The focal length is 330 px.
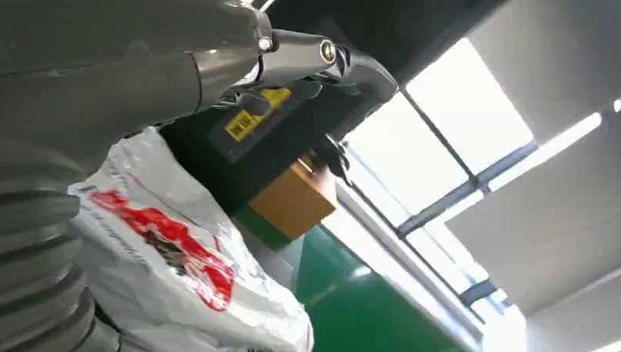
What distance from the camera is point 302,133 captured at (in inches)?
14.35

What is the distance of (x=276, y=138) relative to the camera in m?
0.372

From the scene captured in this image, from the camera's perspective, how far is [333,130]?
0.358 m

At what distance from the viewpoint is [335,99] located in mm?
342

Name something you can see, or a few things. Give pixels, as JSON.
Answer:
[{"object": "parcel", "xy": [173, 274]}]

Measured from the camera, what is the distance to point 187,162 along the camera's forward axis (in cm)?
40.6

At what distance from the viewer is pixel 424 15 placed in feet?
0.966

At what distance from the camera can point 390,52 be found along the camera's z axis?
0.313 m

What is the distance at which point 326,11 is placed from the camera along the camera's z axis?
306mm
